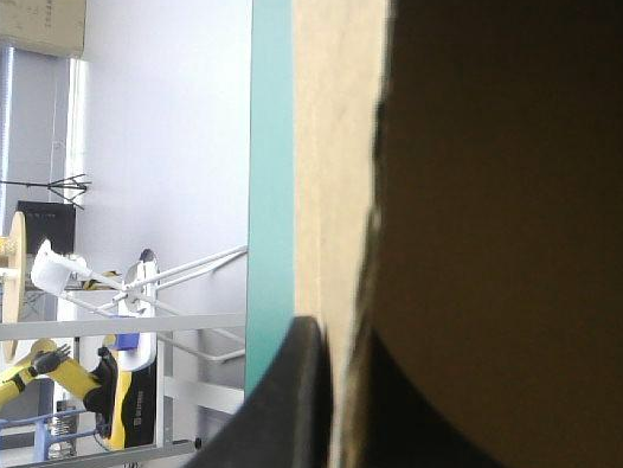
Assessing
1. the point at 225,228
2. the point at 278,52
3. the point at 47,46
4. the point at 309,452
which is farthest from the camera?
the point at 47,46

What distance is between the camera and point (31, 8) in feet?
18.050

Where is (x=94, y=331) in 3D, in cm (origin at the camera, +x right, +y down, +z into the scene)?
(-64.2, 28.6, 177.9)

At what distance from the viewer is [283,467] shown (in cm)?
6.9

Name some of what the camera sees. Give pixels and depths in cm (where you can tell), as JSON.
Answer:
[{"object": "board wall", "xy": [338, 122]}, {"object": "strip", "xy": [269, 127], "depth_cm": 59.8}]

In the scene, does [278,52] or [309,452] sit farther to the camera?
[278,52]

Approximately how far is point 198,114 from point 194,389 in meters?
1.577

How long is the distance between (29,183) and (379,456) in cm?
610.9

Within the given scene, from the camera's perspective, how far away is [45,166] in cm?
566.6

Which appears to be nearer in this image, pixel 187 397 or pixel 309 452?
pixel 309 452

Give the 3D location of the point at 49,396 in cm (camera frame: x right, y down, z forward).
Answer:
(-209.4, 129.3, 485.8)

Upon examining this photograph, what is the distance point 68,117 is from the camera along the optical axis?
5684 mm

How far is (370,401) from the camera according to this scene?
84mm

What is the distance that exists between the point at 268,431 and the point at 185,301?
3453 mm

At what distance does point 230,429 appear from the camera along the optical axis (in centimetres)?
7.9

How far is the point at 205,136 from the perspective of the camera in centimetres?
328.1

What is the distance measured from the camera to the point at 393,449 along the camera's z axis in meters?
0.072

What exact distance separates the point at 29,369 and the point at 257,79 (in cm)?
343.9
